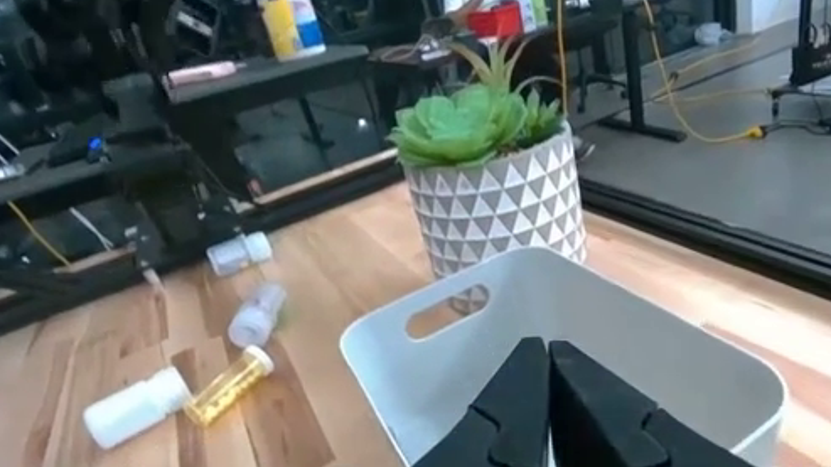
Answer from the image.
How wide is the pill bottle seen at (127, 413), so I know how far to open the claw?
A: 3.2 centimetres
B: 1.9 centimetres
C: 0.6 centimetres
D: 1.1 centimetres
A

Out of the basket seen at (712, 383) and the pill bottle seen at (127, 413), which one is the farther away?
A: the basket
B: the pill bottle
B

